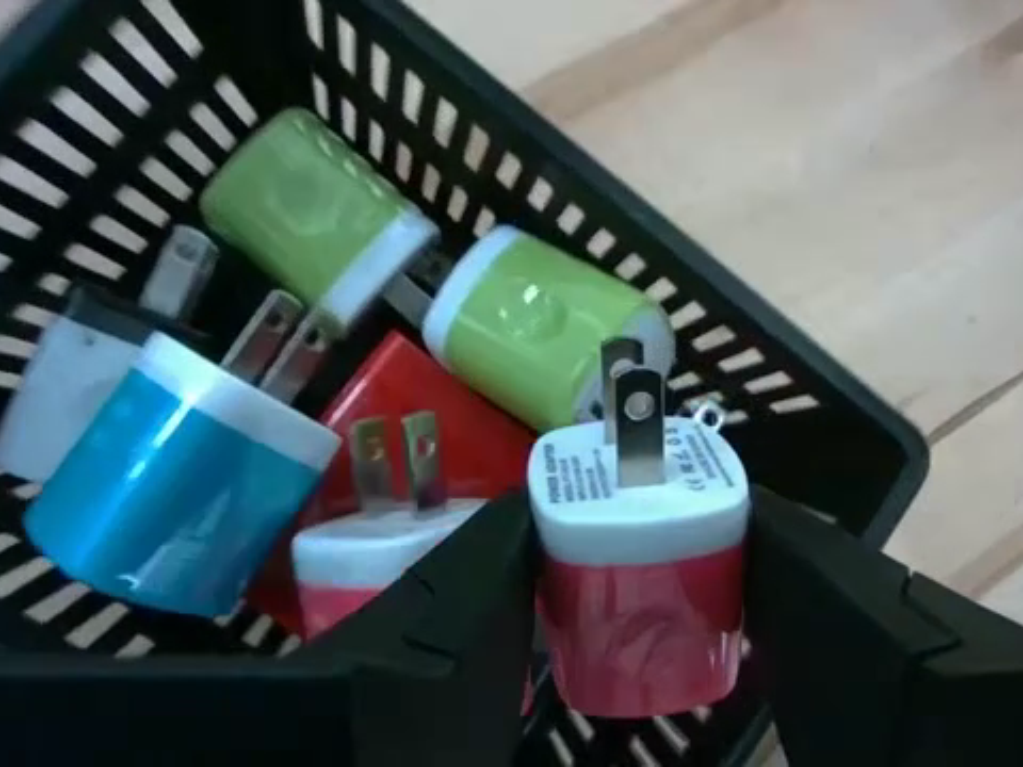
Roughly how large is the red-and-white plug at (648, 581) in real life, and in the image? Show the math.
True size ≈ 5.3 cm
Edge pixels: (623, 339), (662, 714)
Apparent size = √((662 - 623)² + (714 - 339)²) = 377 px
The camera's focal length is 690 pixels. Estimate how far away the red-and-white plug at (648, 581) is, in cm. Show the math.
Depth = focal length × true size / apparent size = 690 × 5.3 / 377 = 9.7 cm
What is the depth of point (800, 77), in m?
0.179
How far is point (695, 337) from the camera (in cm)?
13.0
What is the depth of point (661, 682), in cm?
9.4
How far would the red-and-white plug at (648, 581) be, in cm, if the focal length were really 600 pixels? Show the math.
Depth = focal length × true size / apparent size = 600 × 5.3 / 377 = 8.4 cm
